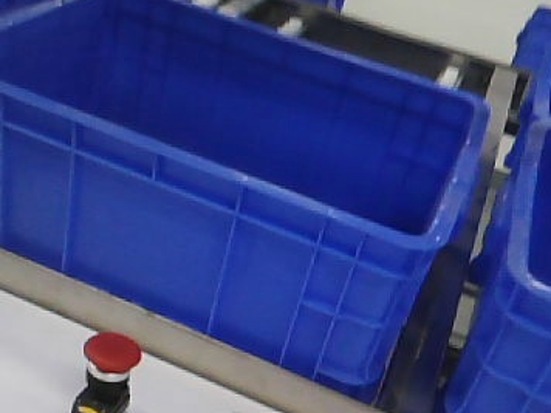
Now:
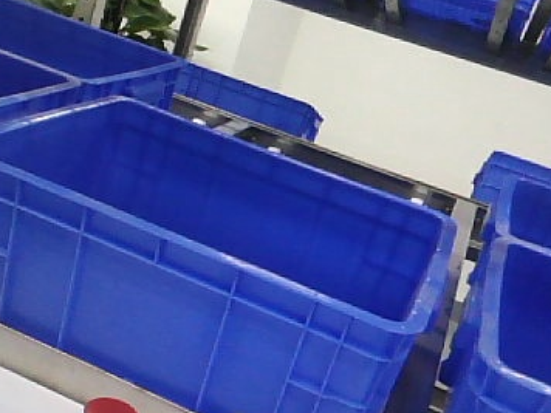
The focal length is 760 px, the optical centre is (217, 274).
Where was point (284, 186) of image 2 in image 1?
[299, 75]
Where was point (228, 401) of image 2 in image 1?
[240, 323]
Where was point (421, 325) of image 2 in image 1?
[444, 237]
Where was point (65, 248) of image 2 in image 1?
[59, 166]
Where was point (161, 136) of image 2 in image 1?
[164, 26]
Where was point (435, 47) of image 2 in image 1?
out of view
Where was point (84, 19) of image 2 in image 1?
out of view
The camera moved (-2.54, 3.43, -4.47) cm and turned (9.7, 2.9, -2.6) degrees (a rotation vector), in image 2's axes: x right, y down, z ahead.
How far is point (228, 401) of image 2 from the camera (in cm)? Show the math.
Same point in image 1: (240, 323)
Lens distortion: small
Corrected for the turn = (240, 323) rotated by (-9.7, -2.9, 2.6) degrees = (196, 455)
Disparity in y = 455 - 401 = 54 px
Pixels from centre = 455 - 274 = 181 px
Depth = (focal length * move down - pixels from centre * move ahead) / disparity = (760 * 3.43 - 181 * (-4.47)) / 54 = (2606.8 - (-809.07)) / 54 = 3415.87 / 54 = 63.3 cm
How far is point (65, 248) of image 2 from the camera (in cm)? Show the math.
Same point in image 1: (59, 166)
Lens distortion: small
Corrected for the turn = (59, 166) rotated by (-9.7, -2.9, 2.6) degrees = (22, 287)
Disparity in x = 22 - 65 = -43 px
Pixels from centre = 22 - 217 = -195 px
Depth = (focal length * move right - pixels from centre * move ahead) / disparity = (760 * (-2.54) - (-195) * (-4.47)) / (-43) = (-1930.4 - 871.65) / (-43) = -2802.05 / (-43) = 65.2 cm
